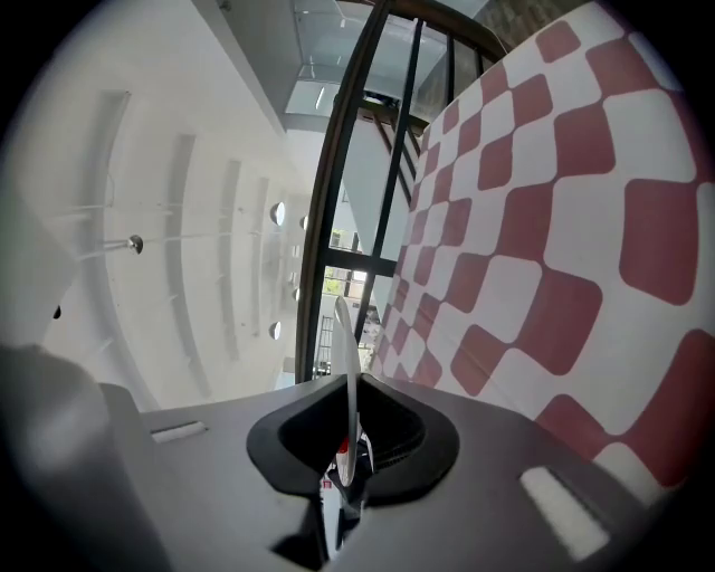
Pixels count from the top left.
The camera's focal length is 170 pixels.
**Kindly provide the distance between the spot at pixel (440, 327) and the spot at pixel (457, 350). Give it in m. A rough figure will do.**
Approximately 0.05 metres.

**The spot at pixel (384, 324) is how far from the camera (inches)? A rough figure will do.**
Approximately 20 inches.

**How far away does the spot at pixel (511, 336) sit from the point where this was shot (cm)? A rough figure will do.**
Approximately 14 centimetres.

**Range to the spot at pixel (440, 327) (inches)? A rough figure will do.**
Approximately 10 inches.

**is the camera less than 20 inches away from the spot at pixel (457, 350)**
Yes.

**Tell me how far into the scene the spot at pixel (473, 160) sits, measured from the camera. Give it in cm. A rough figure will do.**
Approximately 21 centimetres.

